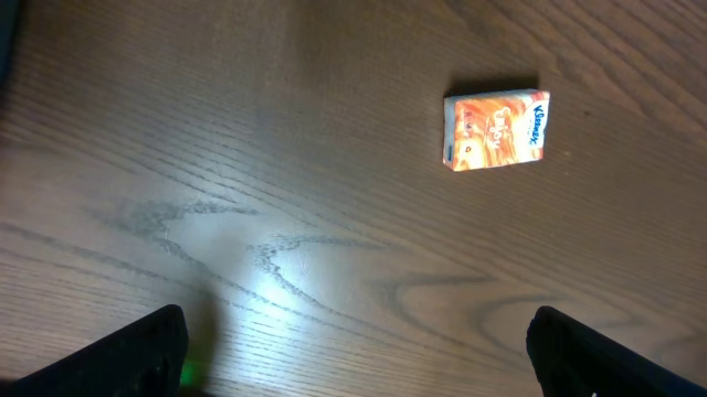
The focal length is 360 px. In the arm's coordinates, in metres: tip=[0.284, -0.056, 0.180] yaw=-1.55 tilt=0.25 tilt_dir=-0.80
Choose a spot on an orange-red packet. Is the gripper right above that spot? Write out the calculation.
Orange-red packet: pixel (494, 121)
Spot straight below the gripper: (308, 174)
Error right in the image ~ 0.131 m
Error up in the image ~ 0.041 m
Image right, in the arm's axes = (cos(yaw), sin(yaw)) = (cos(-1.55), sin(-1.55)) = (0.021, -1.000)
Image up, in the arm's axes = (-sin(yaw), cos(yaw)) = (1.000, 0.021)
Move = error right * image right + error up * image up = 0.131 * (0.021, -1.000) + 0.041 * (1.000, 0.021) = (0.044, -0.130) m
Goal = tip + move = (0.284, -0.056) + (0.044, -0.130) = (0.328, -0.186) m
Distance to move = sqrt(0.044**2 + (-0.130)**2) = 0.137 m
Lined up (within 0.02 m)? 0.137 >= 0.02, so no
